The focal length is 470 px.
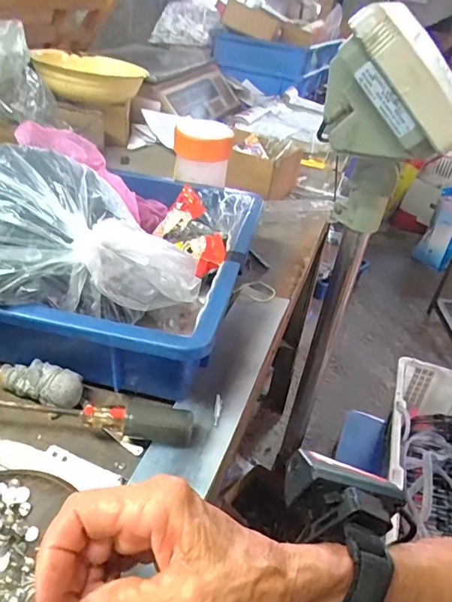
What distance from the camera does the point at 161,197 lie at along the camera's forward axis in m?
0.562

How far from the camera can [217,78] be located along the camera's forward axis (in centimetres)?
111.5

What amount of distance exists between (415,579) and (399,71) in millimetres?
398

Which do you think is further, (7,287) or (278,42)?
(278,42)

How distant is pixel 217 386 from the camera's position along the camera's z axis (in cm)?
39.0

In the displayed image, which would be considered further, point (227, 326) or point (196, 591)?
point (227, 326)

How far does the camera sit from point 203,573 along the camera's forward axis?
195 mm

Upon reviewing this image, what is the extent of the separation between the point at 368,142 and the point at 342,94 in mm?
56

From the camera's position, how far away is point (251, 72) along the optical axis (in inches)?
49.48

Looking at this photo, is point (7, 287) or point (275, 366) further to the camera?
point (275, 366)

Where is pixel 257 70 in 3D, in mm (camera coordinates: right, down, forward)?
(85, -615, 1250)

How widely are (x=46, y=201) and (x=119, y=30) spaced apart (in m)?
1.135

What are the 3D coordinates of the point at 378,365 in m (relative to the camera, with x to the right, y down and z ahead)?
(0.471, 0.199, 1.449)

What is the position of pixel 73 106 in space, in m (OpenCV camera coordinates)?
(-0.251, -0.321, 0.769)

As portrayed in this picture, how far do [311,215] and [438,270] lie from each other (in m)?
1.538

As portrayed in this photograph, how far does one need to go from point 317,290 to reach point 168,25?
941mm

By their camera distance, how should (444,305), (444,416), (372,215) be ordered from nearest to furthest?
(372,215)
(444,416)
(444,305)

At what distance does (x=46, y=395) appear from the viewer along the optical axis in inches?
13.82

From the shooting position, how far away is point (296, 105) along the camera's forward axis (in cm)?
116.6

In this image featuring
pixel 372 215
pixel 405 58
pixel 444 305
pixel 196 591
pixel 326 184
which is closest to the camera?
pixel 196 591

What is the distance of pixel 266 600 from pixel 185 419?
148mm

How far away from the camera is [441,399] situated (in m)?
1.017

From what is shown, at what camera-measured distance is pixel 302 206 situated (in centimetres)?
67.2
